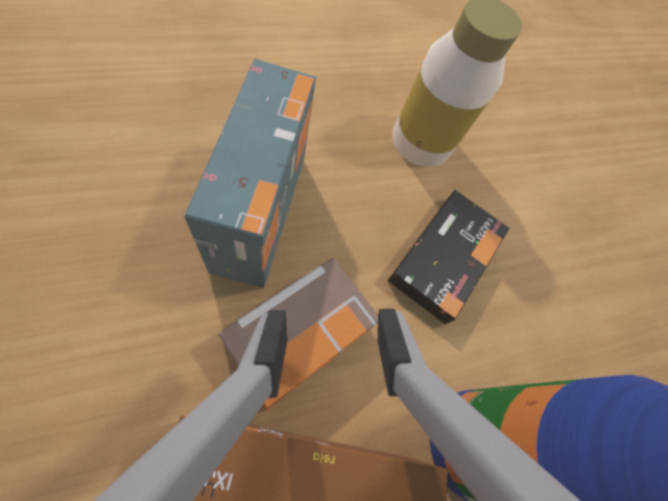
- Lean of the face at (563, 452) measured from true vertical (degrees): 0°
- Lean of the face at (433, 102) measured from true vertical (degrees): 0°
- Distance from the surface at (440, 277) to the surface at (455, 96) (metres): 0.10 m
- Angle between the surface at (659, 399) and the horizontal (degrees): 64°
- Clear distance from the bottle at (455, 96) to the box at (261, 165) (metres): 0.07 m
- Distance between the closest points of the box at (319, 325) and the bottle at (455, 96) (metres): 0.10 m
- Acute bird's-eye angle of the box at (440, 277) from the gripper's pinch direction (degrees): 52°
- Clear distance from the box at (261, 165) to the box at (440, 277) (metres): 0.07 m
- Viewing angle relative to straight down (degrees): 25°
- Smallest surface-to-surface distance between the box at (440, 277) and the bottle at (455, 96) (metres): 0.03 m
